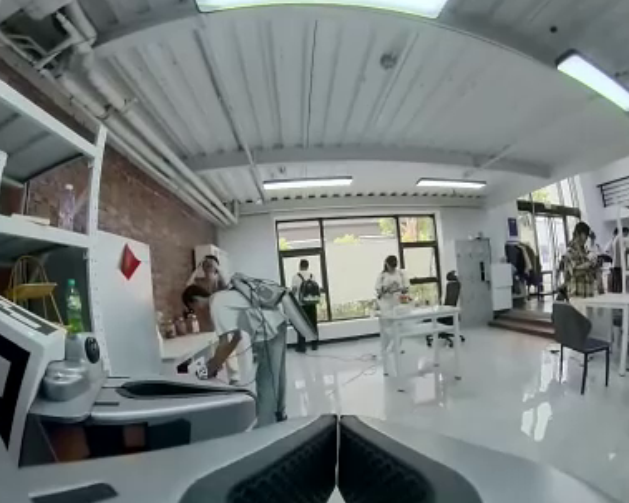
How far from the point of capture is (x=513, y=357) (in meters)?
2.44

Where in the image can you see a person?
(246,324)

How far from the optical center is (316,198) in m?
4.85

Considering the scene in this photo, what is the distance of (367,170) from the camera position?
3.94 meters

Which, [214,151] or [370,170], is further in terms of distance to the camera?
[370,170]

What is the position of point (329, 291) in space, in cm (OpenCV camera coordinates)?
(27.8, 75.1, 469.7)

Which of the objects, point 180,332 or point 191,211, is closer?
point 180,332

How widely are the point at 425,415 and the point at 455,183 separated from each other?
10.851 feet

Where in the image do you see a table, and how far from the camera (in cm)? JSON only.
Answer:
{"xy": [415, 317], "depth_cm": 229.1}

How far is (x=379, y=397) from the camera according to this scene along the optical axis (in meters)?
2.12

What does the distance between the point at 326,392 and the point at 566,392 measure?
2.43 metres

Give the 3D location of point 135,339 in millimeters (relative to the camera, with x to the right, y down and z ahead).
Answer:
(-1065, 472, 1259)

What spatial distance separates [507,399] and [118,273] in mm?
3042

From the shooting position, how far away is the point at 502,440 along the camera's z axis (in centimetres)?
109.1

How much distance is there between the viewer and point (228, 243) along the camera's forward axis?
480.2cm

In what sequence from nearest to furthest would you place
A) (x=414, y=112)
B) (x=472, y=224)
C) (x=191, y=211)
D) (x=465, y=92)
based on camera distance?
(x=465, y=92) < (x=414, y=112) < (x=191, y=211) < (x=472, y=224)

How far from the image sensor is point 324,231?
4.81 metres

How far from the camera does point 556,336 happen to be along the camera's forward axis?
5.304 feet

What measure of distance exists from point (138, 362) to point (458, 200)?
5.65 m

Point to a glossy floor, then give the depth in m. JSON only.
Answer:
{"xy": [515, 414], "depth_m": 1.333}
